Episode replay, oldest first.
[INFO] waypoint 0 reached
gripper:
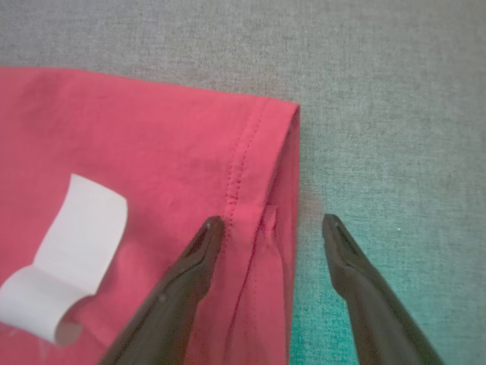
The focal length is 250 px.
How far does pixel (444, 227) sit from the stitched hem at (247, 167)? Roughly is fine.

0.09 meters.

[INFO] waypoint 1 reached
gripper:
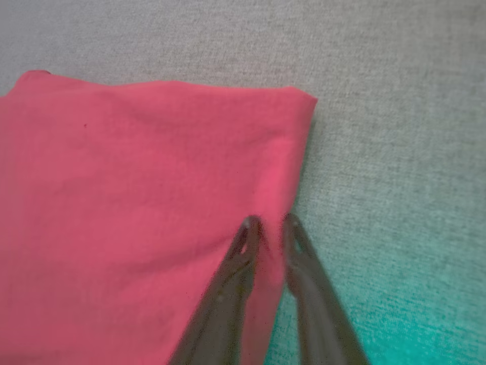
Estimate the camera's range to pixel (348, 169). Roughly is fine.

0.10 meters.

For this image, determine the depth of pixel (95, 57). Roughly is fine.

0.19 meters.

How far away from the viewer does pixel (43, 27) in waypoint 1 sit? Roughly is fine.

0.25 meters.

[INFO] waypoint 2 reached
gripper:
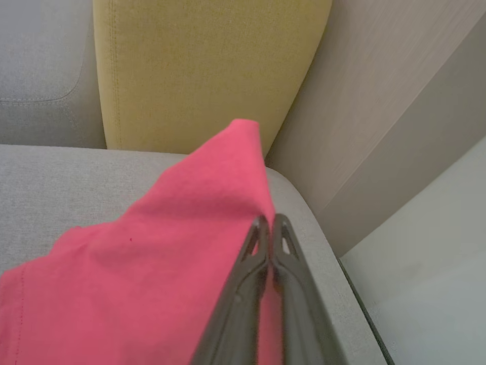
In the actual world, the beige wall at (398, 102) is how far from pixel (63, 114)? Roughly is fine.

0.50 meters.

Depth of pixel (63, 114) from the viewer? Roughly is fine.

0.44 meters.

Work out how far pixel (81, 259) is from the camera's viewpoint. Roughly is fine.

0.20 meters.

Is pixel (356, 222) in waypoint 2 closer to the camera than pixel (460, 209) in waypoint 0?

Nope.

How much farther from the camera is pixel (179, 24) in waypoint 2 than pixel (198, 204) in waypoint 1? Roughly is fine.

0.21 meters.

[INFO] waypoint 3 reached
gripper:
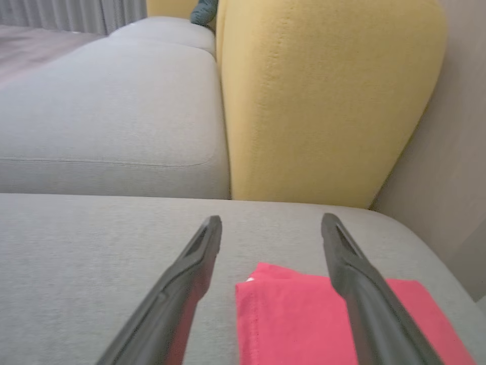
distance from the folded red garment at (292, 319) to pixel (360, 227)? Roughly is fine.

0.22 meters.

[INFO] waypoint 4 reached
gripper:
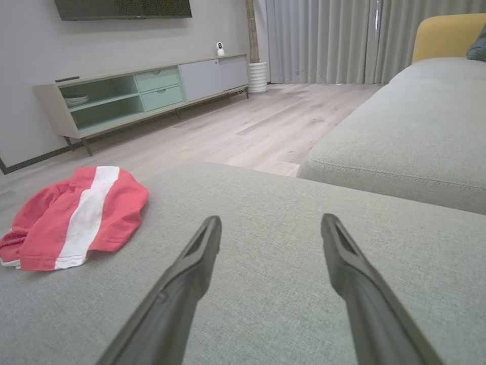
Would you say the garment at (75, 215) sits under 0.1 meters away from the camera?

Nope.

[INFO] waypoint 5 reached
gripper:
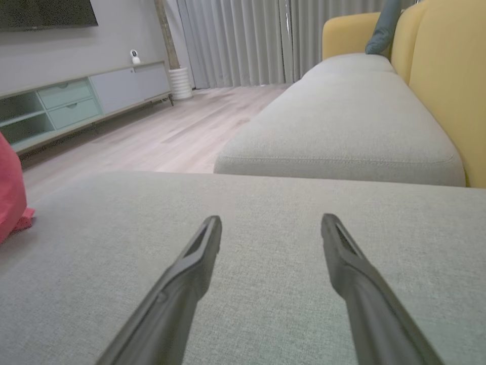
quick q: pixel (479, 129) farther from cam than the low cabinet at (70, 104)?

Nope.

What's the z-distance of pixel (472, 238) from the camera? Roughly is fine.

0.21 meters.

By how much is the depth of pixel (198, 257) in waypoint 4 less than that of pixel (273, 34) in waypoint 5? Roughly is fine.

3.37 meters.

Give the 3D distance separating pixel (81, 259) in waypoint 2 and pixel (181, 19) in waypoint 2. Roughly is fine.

0.28 meters.

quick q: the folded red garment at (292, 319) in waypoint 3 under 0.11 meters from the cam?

Nope.

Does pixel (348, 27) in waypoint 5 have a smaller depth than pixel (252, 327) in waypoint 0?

Nope.

